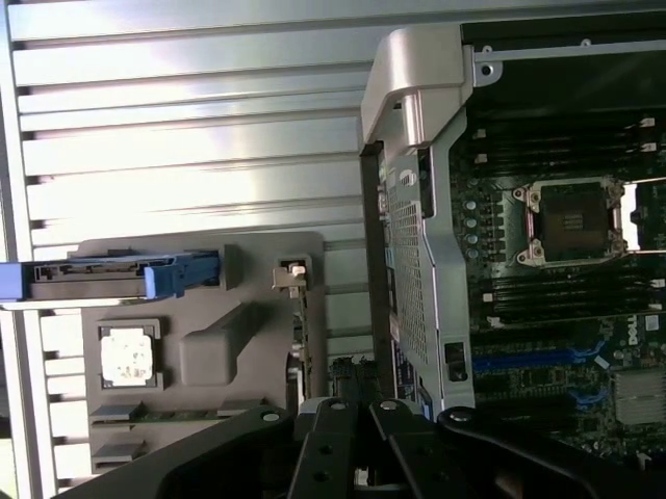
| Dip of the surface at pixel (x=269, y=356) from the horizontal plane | 4° |
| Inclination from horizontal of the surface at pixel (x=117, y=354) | 2° |
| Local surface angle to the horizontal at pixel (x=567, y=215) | 2° |
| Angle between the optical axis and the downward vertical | 2° |
